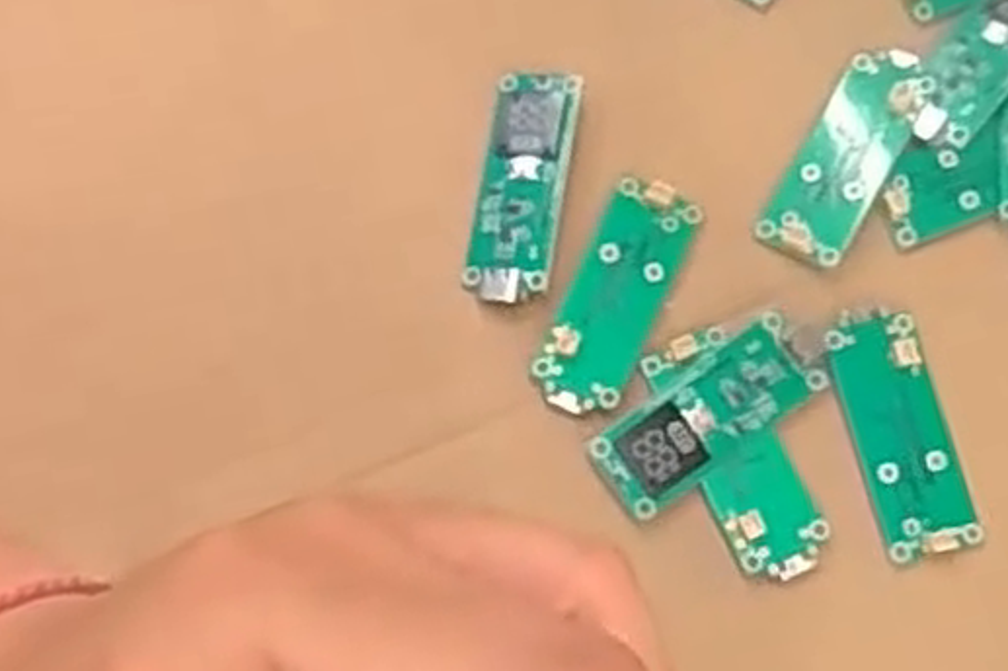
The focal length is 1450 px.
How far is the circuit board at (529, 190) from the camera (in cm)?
30.6
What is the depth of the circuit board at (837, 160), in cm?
30.8
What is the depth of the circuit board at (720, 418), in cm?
29.2
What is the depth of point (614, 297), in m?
0.30
